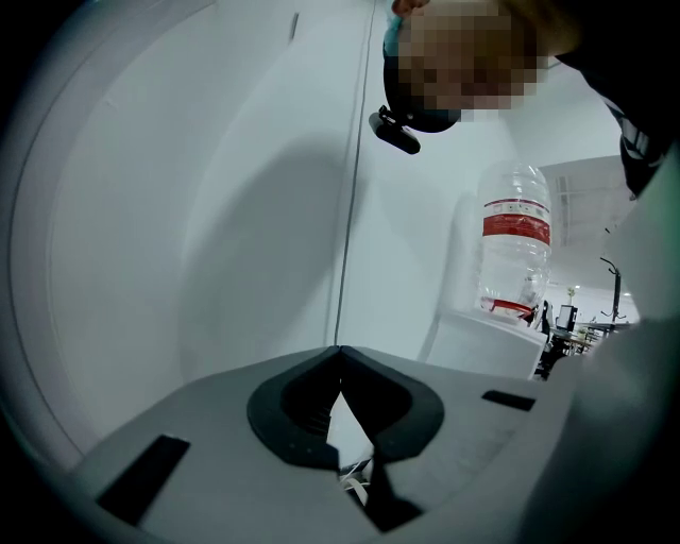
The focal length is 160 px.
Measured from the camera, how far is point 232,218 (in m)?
0.23

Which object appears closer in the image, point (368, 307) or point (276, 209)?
point (276, 209)

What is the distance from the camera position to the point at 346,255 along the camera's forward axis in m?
0.30

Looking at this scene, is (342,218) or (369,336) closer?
(342,218)

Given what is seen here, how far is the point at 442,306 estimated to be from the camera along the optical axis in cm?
42.1

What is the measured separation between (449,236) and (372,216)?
27.1 centimetres

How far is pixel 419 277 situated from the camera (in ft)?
1.22

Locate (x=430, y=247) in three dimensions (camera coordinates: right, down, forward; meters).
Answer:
(0.237, -0.061, 0.378)

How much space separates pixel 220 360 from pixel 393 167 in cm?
53.9

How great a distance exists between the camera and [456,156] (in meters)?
0.40

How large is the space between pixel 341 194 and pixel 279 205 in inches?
4.49

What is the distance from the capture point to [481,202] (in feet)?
1.25

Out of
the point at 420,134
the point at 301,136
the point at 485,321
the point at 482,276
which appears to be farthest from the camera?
the point at 482,276

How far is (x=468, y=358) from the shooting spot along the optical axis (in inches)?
12.18

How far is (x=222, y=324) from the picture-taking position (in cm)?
23.7

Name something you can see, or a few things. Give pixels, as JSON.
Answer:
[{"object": "water bottle", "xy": [515, 239]}]

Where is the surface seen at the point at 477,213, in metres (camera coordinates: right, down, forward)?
(0.508, -0.212, 0.460)

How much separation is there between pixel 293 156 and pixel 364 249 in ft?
0.72
